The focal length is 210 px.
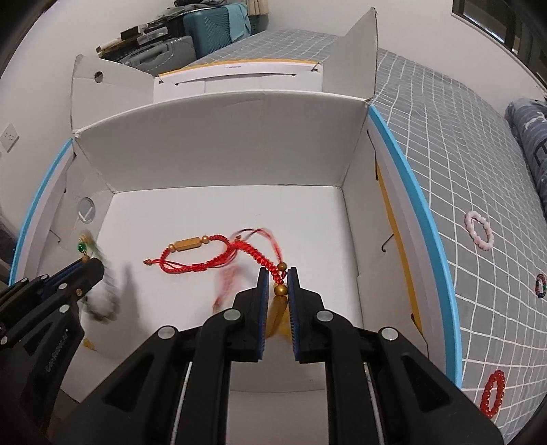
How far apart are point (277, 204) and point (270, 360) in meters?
0.160

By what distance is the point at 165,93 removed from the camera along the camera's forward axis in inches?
12.65

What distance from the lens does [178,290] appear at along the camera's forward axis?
183mm

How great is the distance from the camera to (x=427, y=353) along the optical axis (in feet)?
0.249

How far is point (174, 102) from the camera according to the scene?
14.8 cm

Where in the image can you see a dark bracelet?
[539,285]

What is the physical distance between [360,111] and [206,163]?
0.541ft

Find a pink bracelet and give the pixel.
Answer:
(479, 229)

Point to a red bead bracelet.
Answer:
[492,393]

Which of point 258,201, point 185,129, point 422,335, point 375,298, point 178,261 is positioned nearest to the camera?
point 422,335

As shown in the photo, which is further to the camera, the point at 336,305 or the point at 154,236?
the point at 154,236

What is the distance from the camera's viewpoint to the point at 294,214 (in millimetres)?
229

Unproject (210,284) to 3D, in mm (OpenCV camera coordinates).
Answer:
(-66, 59, 187)

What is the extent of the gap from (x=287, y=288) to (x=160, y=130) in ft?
0.612

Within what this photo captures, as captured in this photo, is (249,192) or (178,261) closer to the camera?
(178,261)

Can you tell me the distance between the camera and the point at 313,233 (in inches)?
8.54

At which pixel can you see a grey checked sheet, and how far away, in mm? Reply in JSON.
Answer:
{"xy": [444, 154], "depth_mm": 328}

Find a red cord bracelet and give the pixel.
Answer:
(263, 259)

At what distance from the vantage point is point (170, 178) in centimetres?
23.1

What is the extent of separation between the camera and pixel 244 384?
0.140 meters

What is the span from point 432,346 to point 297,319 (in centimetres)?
7.7

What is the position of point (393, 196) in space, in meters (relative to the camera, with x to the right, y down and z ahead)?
(0.076, -0.018, 0.125)
